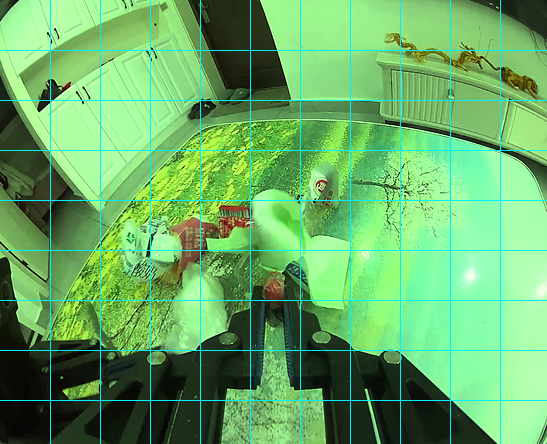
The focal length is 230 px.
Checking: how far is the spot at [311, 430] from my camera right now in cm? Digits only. 9.7
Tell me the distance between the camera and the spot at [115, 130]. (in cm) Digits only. 137.6
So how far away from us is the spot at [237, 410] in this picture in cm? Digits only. 11.6
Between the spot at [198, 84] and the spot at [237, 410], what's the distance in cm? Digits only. 248.2
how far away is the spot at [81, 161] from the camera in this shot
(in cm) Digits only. 119.2
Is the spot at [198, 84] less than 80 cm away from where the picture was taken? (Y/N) N
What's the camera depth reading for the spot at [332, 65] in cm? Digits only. 106.9
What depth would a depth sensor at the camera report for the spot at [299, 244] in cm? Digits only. 13.2
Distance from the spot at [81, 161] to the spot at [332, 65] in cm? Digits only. 175.6
